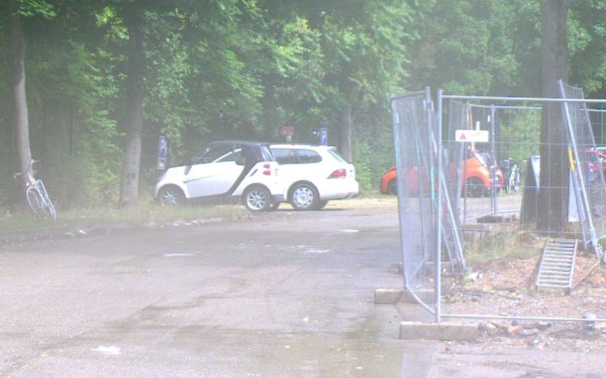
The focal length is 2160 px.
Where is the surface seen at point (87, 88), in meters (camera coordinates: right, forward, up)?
(-4.52, 45.09, 2.09)

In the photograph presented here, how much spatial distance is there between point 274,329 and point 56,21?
17427 mm

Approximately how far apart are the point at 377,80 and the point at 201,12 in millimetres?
22389

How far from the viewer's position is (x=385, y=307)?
21278 mm

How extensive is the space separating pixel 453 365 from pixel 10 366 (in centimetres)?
333

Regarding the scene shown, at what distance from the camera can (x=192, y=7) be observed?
3615cm

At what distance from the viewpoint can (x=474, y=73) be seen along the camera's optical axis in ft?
235

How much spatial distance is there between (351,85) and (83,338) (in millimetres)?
44703

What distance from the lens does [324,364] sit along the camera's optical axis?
53.7 ft

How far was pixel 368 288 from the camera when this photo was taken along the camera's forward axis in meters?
23.7

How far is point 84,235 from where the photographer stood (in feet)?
108

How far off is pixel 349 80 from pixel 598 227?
1408 inches

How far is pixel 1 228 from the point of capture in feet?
102

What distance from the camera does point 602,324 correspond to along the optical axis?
1952 centimetres

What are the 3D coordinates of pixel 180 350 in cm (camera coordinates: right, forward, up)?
(-97, 1718, -128)

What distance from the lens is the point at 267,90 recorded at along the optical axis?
5139 centimetres

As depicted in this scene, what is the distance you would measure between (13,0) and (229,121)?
18.6 metres

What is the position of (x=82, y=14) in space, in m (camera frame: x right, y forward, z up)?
(-3.84, 37.49, 3.02)
